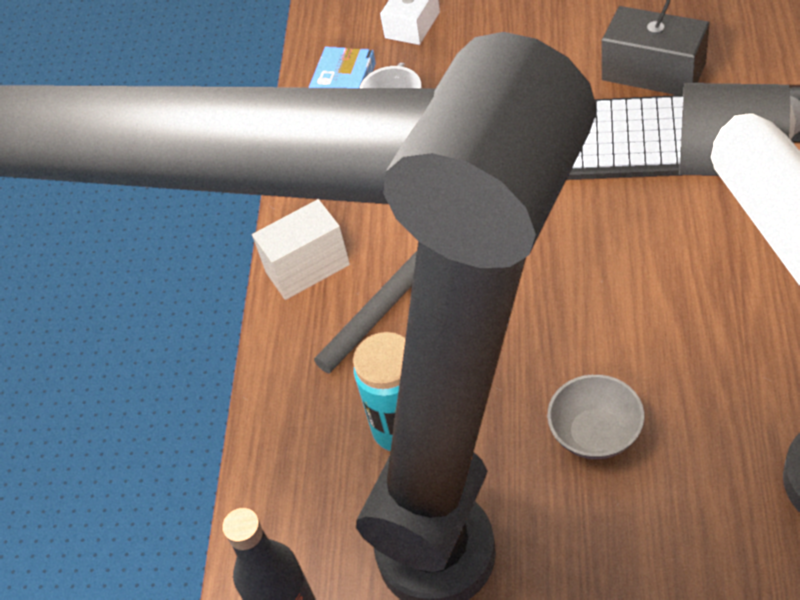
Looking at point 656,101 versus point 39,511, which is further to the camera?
point 39,511

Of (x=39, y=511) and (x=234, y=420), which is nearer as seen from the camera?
(x=234, y=420)

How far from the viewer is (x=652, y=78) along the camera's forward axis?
155.7cm

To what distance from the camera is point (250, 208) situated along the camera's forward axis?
253.1 centimetres

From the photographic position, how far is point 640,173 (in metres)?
1.48

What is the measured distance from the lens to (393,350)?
1212 millimetres

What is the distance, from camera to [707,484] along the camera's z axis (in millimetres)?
1230

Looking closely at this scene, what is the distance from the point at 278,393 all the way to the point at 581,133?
75.1cm

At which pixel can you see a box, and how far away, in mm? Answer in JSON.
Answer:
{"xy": [343, 68], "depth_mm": 1645}

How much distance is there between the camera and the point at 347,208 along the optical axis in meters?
1.52

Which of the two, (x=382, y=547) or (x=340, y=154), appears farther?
(x=382, y=547)

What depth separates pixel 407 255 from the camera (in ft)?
4.81

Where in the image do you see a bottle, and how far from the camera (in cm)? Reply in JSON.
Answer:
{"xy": [263, 562], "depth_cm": 104.4}

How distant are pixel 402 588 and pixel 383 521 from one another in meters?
0.13

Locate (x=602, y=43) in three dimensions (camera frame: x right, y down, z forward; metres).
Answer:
(0.258, -0.327, 1.546)

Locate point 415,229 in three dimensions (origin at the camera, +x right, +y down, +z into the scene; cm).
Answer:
(0.9, -4.1, 69.9)

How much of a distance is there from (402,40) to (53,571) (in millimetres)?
1093

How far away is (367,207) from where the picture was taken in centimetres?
152.1

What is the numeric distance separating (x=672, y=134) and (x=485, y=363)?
754mm
